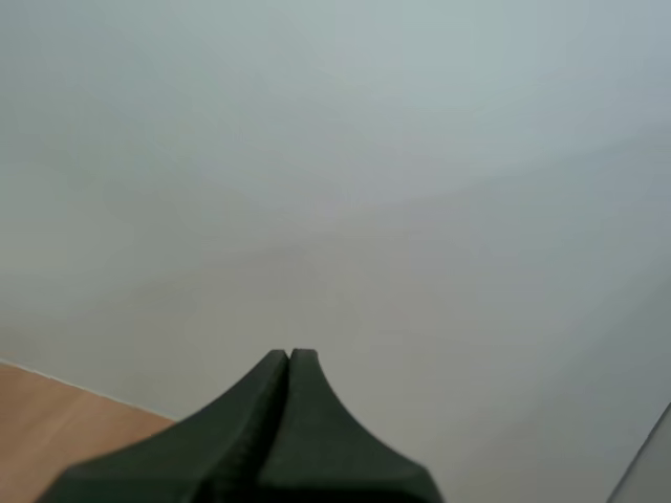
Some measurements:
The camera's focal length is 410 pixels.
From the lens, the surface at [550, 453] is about 49.7 centimetres away.
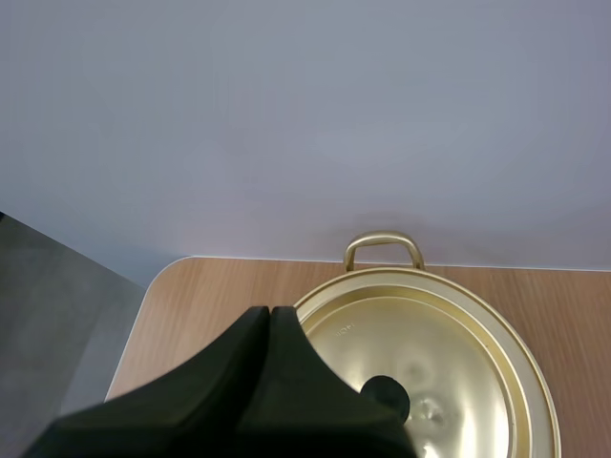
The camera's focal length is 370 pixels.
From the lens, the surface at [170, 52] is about 16.4 centimetres away.
